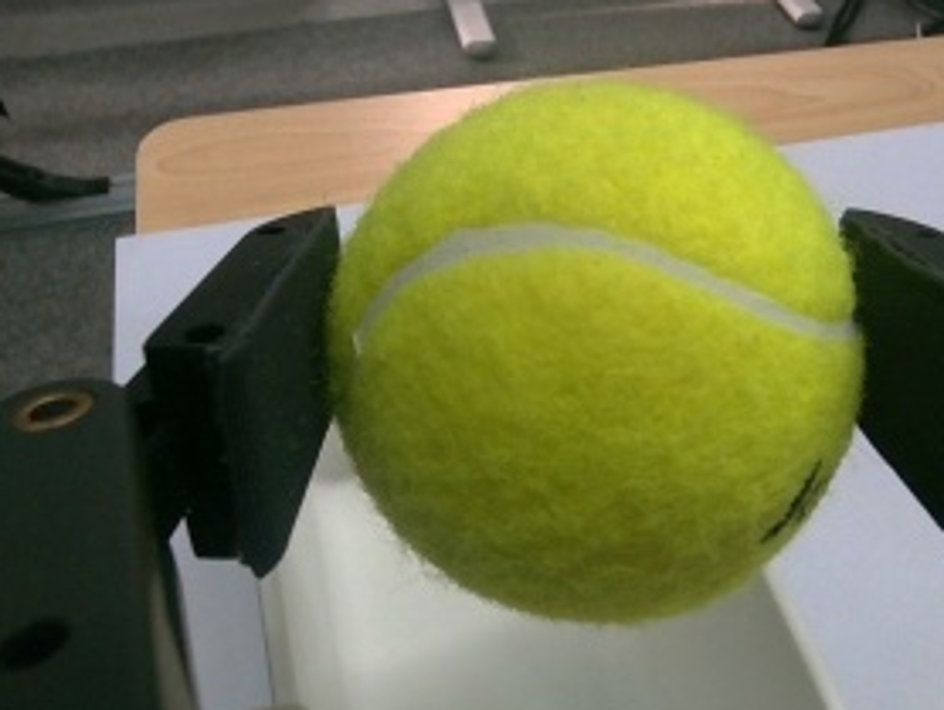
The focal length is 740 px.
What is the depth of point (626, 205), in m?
0.081
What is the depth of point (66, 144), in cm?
129.5
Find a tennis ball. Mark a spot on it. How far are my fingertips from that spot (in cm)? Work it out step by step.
Where the fingertips would meet: at (572, 290), depth ~ 10.8 cm
Tennis ball: at (595, 344), depth ~ 7.8 cm
Forward = object depth - fingertip depth = 7.8 - 10.8 = -3.0 cm
Right of the fingertips ~ 0.1 cm
Down from the fingertips ~ 0.7 cm
Straight-line distance = sqrt(forward**2 + right**2 + down**2) = sqrt((-3.0)**2 + 0.1**2 + 0.7**2) = 3.1 cm
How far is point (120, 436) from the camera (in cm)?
6.8
